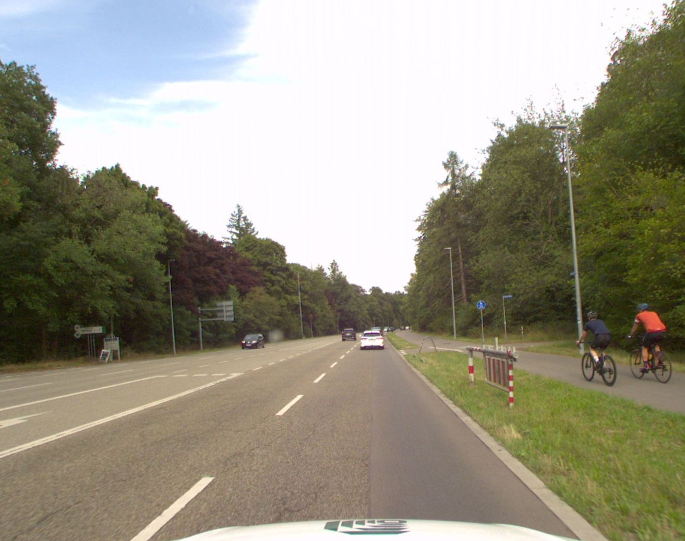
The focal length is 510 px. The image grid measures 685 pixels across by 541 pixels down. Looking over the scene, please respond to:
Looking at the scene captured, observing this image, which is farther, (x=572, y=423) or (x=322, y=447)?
(x=572, y=423)

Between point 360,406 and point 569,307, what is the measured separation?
3084 centimetres

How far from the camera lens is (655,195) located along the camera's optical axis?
14.8 m

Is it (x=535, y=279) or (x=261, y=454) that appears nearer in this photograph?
(x=261, y=454)

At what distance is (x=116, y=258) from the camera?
35.1m

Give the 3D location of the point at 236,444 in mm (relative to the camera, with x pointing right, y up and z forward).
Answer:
(-1484, -2418, 6885)

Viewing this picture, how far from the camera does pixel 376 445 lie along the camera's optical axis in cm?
657

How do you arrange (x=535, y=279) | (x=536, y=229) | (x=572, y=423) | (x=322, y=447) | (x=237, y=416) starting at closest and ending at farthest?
(x=322, y=447)
(x=572, y=423)
(x=237, y=416)
(x=535, y=279)
(x=536, y=229)

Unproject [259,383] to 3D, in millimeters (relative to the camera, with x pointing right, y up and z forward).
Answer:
(-2567, -3495, 15460)

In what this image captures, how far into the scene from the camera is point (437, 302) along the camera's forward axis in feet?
225

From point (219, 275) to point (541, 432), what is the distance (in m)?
57.5

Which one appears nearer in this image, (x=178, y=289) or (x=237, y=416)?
(x=237, y=416)

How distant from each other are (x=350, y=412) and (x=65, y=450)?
4.70 m

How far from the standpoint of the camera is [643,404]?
26.2ft

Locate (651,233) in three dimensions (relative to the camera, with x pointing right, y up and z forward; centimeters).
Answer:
(830, 94, 1352)

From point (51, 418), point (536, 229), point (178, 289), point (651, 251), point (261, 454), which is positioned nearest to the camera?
point (261, 454)

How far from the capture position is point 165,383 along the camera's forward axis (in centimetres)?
1661

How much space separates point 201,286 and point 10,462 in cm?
5412

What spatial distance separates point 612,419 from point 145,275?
36538 mm

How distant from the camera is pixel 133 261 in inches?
1469

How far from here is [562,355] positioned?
62.8 ft

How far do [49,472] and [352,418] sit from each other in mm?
4659

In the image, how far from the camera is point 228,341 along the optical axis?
221 feet
